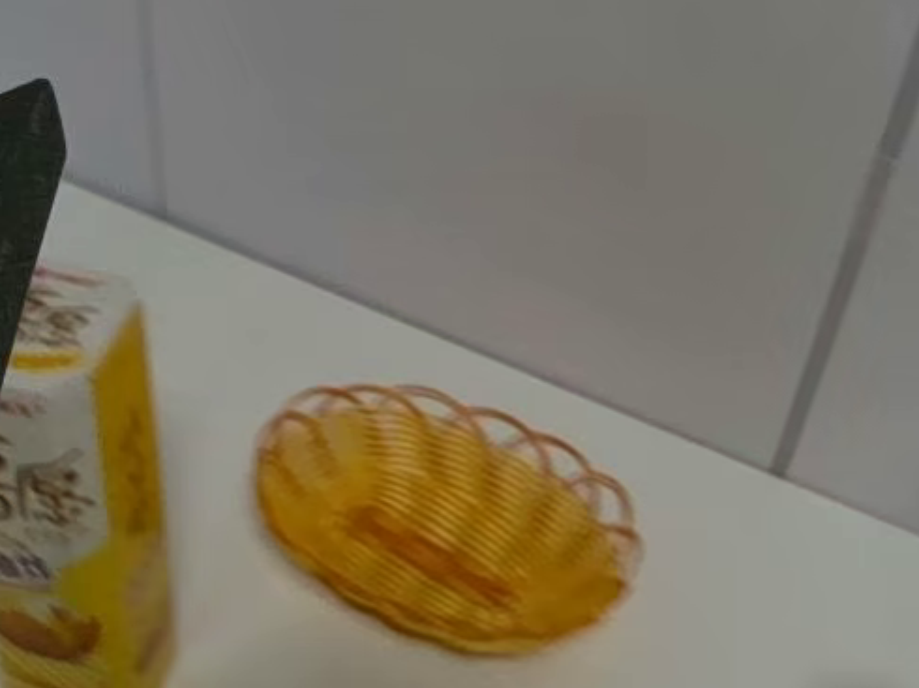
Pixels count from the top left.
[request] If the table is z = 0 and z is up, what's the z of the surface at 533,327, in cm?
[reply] 3.5
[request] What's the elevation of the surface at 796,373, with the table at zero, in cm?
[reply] 7.4
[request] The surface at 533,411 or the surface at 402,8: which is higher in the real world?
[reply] surface at 402,8
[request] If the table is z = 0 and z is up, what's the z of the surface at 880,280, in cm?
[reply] 14.3
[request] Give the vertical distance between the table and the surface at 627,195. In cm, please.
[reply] 14.2
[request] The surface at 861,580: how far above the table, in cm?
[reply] 0.0
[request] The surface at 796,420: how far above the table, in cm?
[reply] 4.4
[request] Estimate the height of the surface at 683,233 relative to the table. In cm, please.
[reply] 13.2
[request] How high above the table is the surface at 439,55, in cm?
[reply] 18.5
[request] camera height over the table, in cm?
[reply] 50.2
